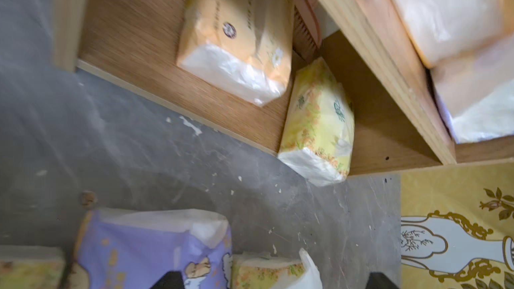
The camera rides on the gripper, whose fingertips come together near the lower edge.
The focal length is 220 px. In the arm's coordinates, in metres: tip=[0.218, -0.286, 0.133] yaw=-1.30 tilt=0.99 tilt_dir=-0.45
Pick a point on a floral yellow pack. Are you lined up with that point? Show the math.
Floral yellow pack: at (317, 143)
Where the gripper would land if lowered vertically: (189, 258)
Error right in the image ≈ 0.124 m
Error up in the image ≈ 0.093 m
Image right, in the arm's axes = (cos(yaw), sin(yaw)) = (cos(-1.30), sin(-1.30)) = (0.267, -0.964)
Image up, in the arm's axes = (-sin(yaw), cos(yaw)) = (0.964, 0.267)
Move = error right × image right + error up × image up = 0.124 × (0.267, -0.964) + 0.093 × (0.964, 0.267) = (0.123, -0.095) m
New position = tip + move = (0.218, -0.286) + (0.123, -0.095) = (0.341, -0.381) m
Length of the move = √(0.123² + (-0.095)²) = 0.155 m
Lined up (within 0.02 m)? 0.155 ≥ 0.02, so no
